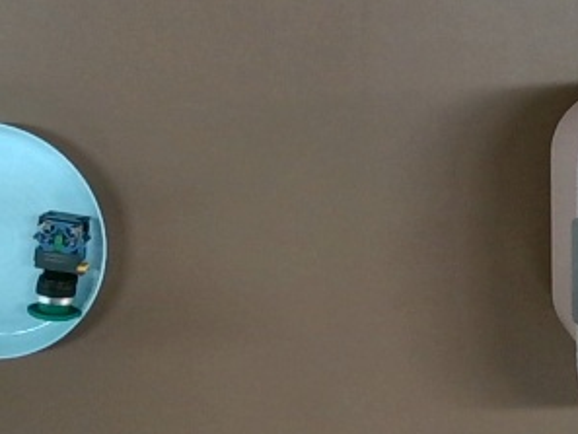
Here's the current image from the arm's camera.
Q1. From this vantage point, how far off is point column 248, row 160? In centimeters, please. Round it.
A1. It's about 57 cm away.

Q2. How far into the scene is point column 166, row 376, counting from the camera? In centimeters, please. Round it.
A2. About 60 cm from the camera.

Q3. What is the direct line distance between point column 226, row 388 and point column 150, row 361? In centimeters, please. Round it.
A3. roughly 6 cm

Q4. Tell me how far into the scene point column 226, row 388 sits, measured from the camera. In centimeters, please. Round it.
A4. 60 cm or so.

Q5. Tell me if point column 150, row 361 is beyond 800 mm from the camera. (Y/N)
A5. N.

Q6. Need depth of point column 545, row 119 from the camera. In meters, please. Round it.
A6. About 0.56 m.

